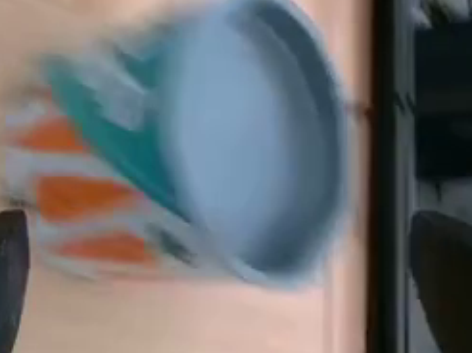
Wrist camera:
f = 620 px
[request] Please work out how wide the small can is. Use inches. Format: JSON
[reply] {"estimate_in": 2.1}
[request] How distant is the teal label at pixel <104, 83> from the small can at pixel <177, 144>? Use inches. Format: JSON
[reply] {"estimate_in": 0.9}
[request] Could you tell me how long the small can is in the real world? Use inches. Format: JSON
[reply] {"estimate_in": 3.3}
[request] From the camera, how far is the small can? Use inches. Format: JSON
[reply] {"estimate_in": 4.6}
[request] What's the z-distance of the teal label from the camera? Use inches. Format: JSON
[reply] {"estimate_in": 5.1}
